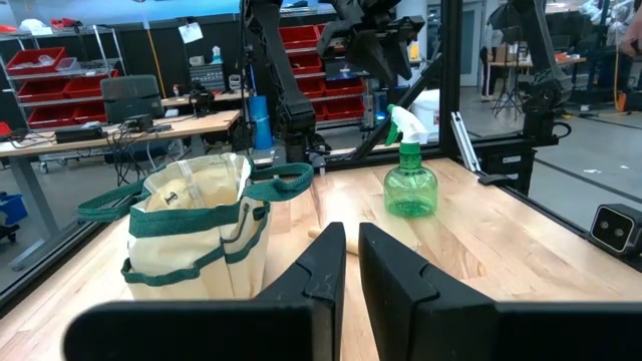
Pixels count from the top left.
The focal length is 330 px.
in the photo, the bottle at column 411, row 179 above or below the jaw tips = above
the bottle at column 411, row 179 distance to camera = 499 mm
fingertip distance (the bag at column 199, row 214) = 182 mm
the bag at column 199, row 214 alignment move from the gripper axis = left 109 mm / down 55 mm
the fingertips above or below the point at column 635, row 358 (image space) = above
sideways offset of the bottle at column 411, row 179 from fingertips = right 124 mm
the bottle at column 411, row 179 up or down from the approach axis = down
